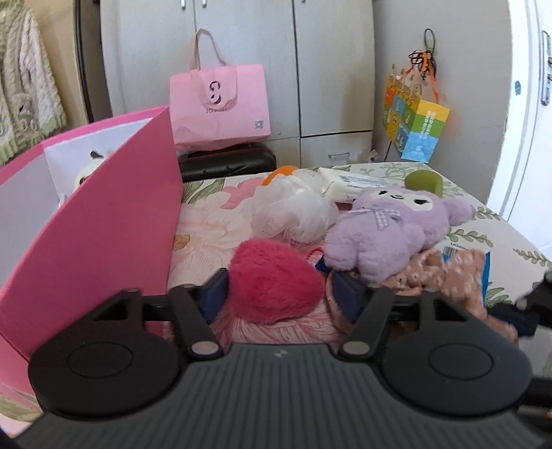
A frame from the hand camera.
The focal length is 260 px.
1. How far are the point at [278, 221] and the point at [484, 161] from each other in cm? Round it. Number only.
62
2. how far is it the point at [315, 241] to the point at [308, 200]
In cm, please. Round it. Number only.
4
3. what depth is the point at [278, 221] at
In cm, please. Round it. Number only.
19
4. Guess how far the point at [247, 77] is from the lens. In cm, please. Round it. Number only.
74
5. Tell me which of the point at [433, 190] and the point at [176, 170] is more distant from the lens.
point at [176, 170]
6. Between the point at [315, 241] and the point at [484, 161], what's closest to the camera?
point at [315, 241]
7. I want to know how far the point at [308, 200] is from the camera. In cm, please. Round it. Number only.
20
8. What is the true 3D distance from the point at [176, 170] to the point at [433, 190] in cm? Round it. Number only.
29
